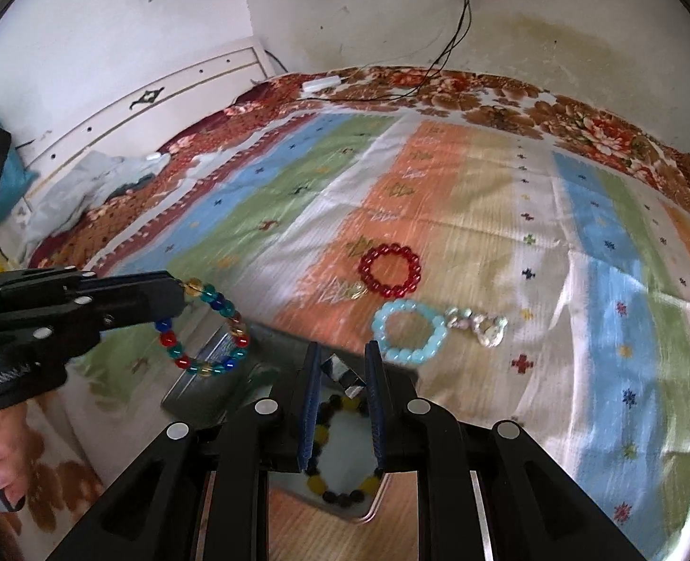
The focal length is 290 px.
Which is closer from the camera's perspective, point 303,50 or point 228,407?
point 228,407

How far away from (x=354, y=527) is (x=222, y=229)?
0.394 m

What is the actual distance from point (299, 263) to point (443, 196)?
232 millimetres

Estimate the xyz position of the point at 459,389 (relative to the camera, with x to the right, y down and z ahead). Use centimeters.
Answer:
(9.3, 8.8, 21.1)

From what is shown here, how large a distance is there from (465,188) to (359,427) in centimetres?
36.8

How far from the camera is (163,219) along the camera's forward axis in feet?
1.483

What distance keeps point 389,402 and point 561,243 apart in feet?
1.151

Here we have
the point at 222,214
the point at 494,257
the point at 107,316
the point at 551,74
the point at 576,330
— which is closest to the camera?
the point at 107,316

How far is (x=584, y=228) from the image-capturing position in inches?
12.56

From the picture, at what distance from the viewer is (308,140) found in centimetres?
60.0

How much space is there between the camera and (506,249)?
1.015ft

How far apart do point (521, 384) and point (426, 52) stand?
3.580ft

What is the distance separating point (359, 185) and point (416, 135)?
0.241 m

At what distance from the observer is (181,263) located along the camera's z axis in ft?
1.159

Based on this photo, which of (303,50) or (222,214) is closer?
(222,214)

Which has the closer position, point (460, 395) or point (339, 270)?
point (460, 395)

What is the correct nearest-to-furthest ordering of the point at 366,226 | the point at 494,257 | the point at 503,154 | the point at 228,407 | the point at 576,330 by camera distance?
the point at 228,407 → the point at 576,330 → the point at 494,257 → the point at 366,226 → the point at 503,154

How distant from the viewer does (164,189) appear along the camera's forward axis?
547 mm

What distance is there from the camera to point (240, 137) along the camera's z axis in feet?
2.256

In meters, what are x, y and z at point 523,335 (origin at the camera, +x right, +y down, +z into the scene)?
(0.168, 0.052, 0.234)

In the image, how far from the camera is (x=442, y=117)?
2.117 feet

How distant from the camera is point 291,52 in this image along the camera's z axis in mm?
996

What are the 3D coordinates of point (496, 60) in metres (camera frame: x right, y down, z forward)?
(0.514, -0.753, 0.683)
